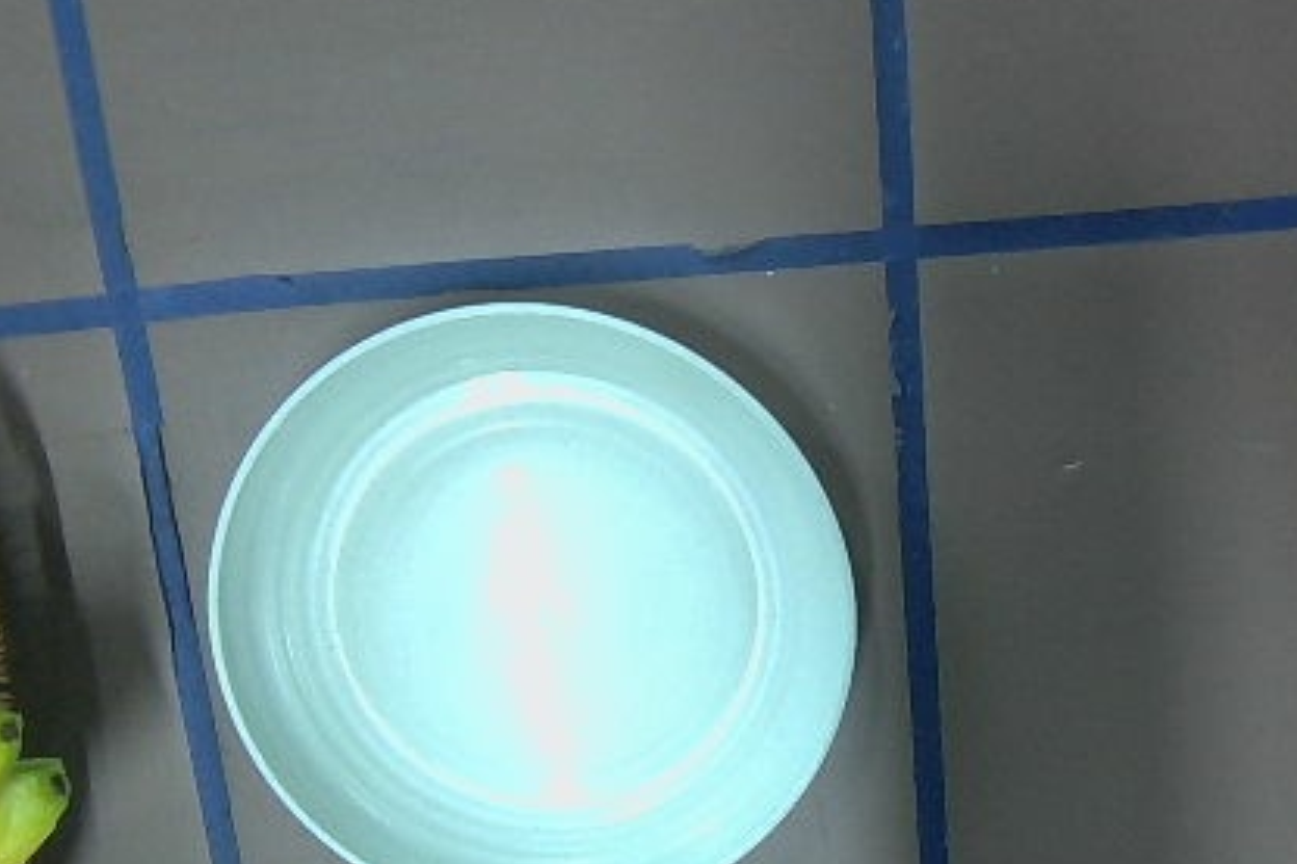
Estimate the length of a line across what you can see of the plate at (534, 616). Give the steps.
Real size ≈ 19.6 cm
Edge pixels: (220, 528), (843, 696)
Size in the image = √((843 − 220)² + (696 − 528)²) = 645 px
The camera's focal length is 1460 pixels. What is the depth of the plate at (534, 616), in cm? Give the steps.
Depth = focal length × real size / size in the image = 1460 × 19.6 / 645 = 44.4 cm
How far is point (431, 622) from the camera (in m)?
0.465
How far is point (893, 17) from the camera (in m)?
0.428
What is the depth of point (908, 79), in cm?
43.3
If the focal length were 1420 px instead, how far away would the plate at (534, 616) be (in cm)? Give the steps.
Depth = focal length × real size / size in the image = 1420 × 19.6 / 645 = 43.2 cm
